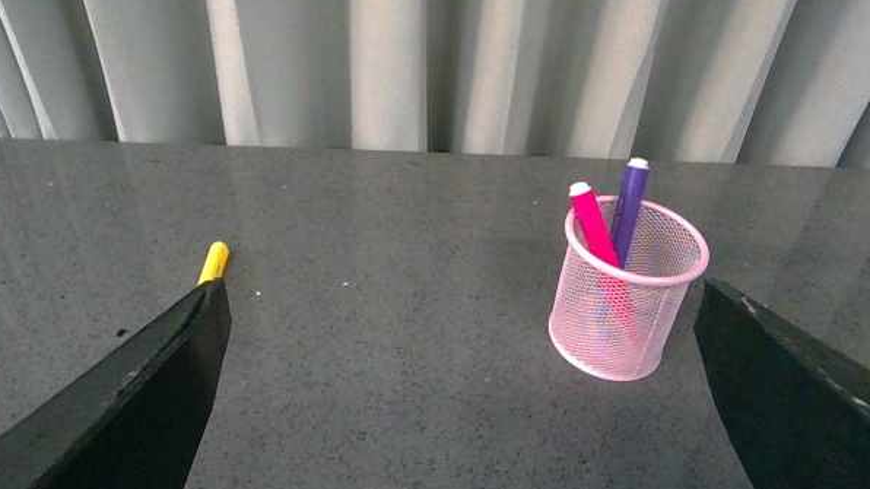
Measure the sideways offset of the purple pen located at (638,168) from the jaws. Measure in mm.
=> Right 136 millimetres.
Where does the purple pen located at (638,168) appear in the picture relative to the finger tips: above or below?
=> Above.
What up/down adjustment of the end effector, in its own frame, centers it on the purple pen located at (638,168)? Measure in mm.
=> Down 102 millimetres.
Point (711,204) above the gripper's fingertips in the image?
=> Yes.
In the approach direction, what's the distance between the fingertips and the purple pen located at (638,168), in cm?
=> Approximately 23.4 centimetres.
